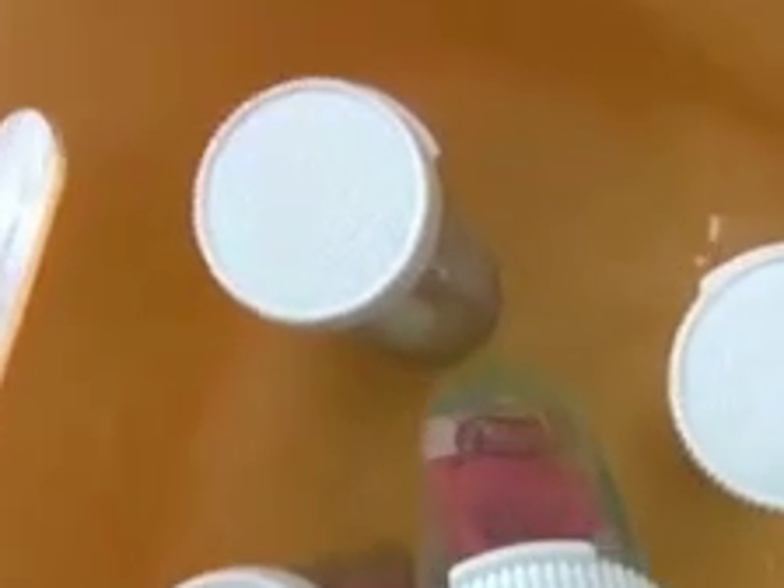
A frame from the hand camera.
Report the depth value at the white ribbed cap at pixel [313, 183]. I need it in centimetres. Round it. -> approx. 12 centimetres
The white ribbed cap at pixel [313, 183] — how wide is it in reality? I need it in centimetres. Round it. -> approx. 3 centimetres
